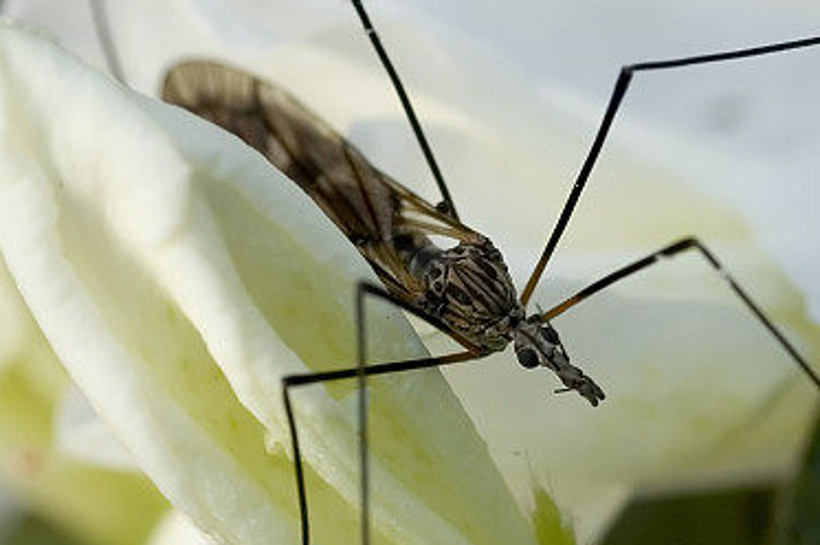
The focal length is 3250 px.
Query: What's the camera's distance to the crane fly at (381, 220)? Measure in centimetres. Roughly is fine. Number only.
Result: 11
